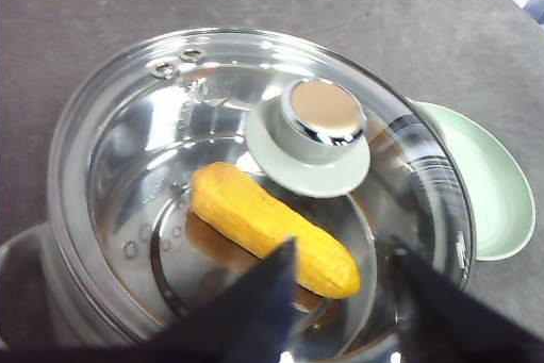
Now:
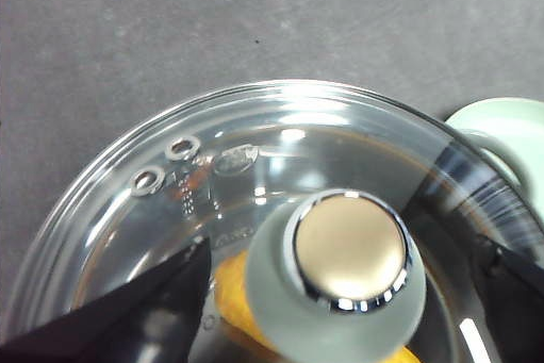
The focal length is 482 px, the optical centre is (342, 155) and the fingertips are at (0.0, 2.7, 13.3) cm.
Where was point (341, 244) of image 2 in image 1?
[319, 106]
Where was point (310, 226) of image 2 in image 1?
[300, 92]
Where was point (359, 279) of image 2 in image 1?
[330, 126]
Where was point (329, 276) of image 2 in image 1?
[311, 121]
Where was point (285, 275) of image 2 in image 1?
[282, 119]
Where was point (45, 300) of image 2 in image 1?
[78, 133]
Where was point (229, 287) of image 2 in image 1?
[206, 183]
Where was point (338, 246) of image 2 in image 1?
[317, 108]
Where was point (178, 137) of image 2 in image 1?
[185, 50]
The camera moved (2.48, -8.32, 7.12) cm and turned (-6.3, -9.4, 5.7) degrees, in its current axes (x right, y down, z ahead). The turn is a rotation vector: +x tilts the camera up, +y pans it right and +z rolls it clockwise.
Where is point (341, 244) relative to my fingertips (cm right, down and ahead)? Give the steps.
Same point in image 1: (319, 106)
Lens distortion: small
Without the rotation = (319, 106) rotated by (6.3, 9.4, -5.7) degrees = (391, 50)
Shift in y = 50 - 244 = -194 px
Pixels from centre = 50 - 155 = -105 px
Depth = (focal length * move down - pixels from centre * move ahead) / shift = (482 * (-8.32) - (-105) * 7.12) / (-194) = (-4010.24 - (-747.6)) / (-194) = -3262.64 / (-194) = 16.8 cm
Right of the camera = (x - centre x) * depth / focal length = (341 - 342) * 16.8 / 482 = 0.0 cm
Down from the camera = (y - centre y) * depth / focal length = (244 - 155) * 16.8 / 482 = 3.1 cm
From the fingertips = (right, down, depth) - fingertips = (0.0, 3.1, 16.8) - (0.0, 2.7, 13.3) = (0.0, 0.4, 3.5) cm
Between the fingers? no
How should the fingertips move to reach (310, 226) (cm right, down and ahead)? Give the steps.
Same point in image 1: (300, 92)
Lens distortion: small
Without the rotation = (300, 92) rotated by (6.3, 9.4, -5.7) degrees = (370, 38)
Shift in y = 38 - 226 = -188 px
Pixels from centre = 38 - 155 = -117 px
Depth = (focal length * move down - pixels from centre * move ahead) / shift = (482 * (-8.32) - (-117) * 7.12) / (-188) = (-4010.24 - (-833.04)) / (-188) = -3177.2 / (-188) = 16.9 cm
Right of the camera = (x - centre x) * depth / focal length = (310 - 342) * 16.9 / 482 = -1.1 cm
Down from the camera = (y - centre y) * depth / focal length = (226 - 155) * 16.9 / 482 = 2.5 cm
From the fingertips = (right, down, depth) - fingertips = (-1.1, 2.5, 16.9) - (0.0, 2.7, 13.3) = (-1.1, -0.2, 3.6) cm
Between the fingers? no
